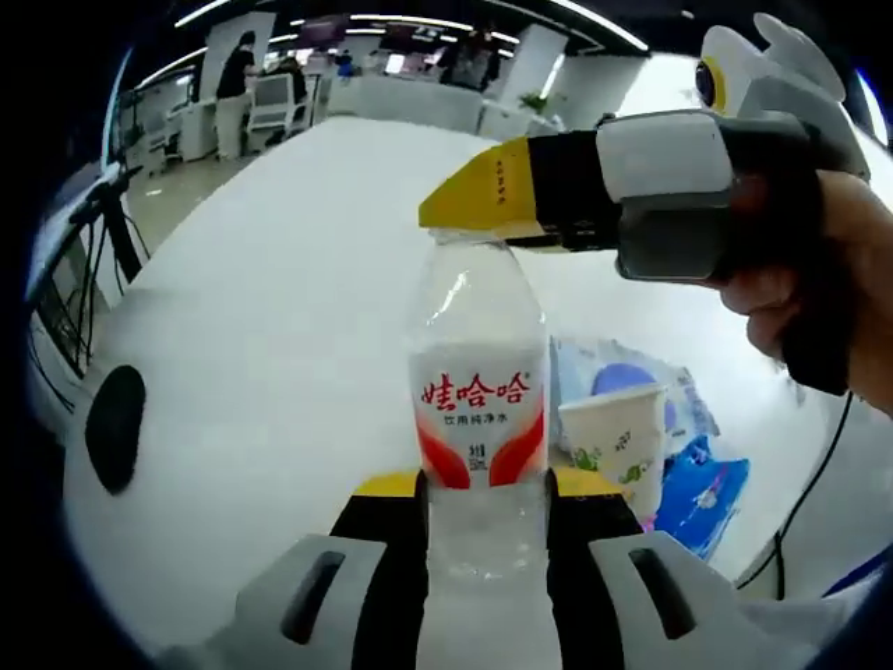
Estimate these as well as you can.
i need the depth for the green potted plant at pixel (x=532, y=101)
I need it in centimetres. 250.6
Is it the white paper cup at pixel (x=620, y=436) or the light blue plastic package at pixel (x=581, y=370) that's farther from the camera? light blue plastic package
